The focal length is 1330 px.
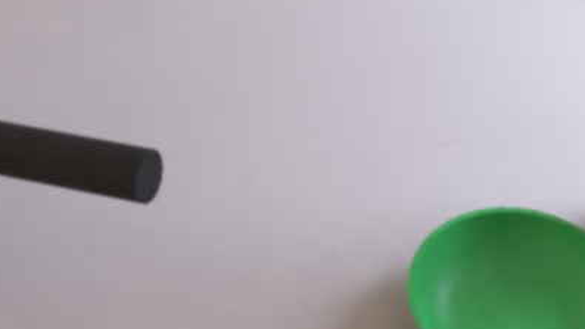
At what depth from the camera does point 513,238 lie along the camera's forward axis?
2.070 feet

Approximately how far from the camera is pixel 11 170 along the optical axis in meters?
0.525

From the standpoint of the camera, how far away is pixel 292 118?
69.8 centimetres

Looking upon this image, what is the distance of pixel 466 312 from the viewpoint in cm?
61.2

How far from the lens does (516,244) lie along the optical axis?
631mm

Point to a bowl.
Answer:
[520, 300]
